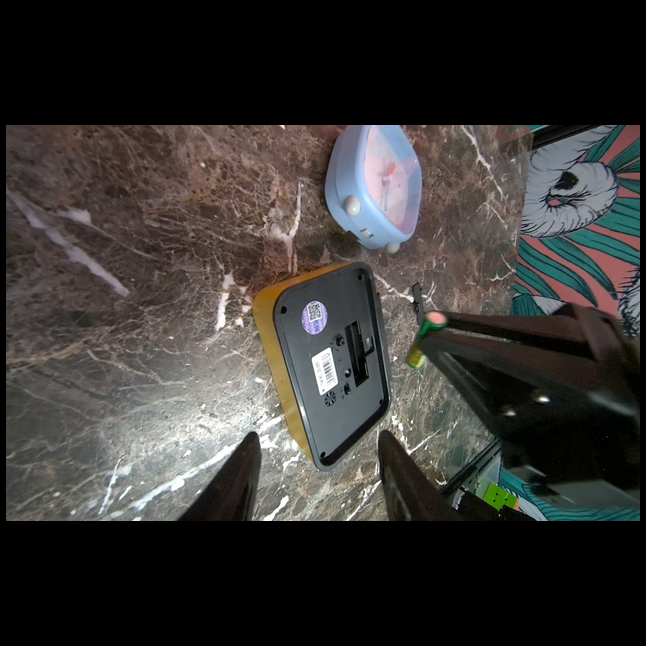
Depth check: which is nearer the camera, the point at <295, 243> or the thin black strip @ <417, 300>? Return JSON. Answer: {"result": "point at <295, 243>"}
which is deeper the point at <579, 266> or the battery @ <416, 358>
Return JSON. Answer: {"result": "point at <579, 266>"}
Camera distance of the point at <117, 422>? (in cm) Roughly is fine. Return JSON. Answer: {"result_cm": 13}
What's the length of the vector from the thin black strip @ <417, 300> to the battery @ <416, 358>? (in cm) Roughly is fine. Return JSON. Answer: {"result_cm": 16}
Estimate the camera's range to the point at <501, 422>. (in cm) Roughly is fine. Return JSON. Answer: {"result_cm": 14}
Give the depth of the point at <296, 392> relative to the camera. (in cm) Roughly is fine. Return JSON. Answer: {"result_cm": 16}
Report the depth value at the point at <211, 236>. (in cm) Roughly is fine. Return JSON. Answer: {"result_cm": 15}
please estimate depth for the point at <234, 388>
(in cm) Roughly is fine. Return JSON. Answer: {"result_cm": 17}
